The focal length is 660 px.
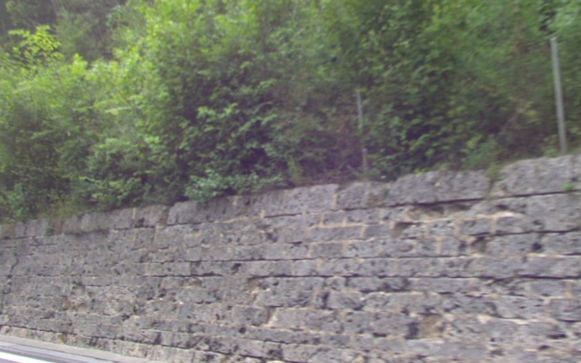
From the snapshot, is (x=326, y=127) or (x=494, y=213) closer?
(x=494, y=213)

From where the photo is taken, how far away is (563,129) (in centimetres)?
704

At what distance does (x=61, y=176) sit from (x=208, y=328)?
17.1 feet

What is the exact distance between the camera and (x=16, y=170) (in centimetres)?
1546

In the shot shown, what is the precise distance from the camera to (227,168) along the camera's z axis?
32.5ft

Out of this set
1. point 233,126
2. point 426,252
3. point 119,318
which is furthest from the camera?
point 119,318

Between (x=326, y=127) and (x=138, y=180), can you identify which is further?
(x=138, y=180)

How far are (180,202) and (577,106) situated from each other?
6.33 metres

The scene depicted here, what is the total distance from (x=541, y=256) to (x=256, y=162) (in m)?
4.89

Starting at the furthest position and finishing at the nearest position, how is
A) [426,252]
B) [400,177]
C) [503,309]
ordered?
[400,177] > [426,252] > [503,309]

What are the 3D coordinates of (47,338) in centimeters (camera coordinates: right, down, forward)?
(-438, 278, 1217)

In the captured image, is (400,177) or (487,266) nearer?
(487,266)

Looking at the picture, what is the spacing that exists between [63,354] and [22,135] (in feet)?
17.4

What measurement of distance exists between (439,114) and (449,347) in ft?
8.95

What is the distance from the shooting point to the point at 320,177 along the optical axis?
28.7 feet

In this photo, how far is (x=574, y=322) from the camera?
216 inches

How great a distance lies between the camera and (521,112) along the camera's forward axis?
6968mm

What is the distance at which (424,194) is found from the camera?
7.07 metres

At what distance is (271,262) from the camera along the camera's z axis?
850cm

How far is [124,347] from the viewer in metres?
10.3

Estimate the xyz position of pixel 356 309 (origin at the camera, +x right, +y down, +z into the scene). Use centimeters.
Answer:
(74, 139, 727)

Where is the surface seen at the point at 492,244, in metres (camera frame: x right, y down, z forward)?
(2.00, 0.60, 6.34)

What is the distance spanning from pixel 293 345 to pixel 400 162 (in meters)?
2.47
